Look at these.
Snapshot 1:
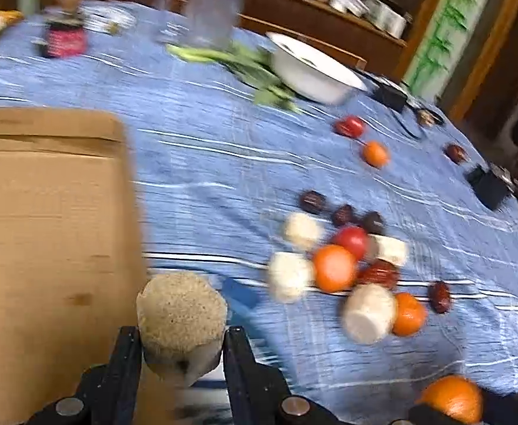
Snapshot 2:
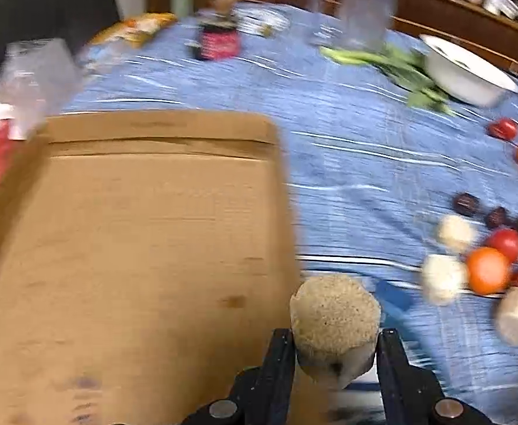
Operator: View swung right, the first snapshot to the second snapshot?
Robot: no
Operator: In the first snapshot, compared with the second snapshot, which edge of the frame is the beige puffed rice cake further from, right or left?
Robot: right
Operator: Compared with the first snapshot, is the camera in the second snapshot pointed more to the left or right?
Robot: left
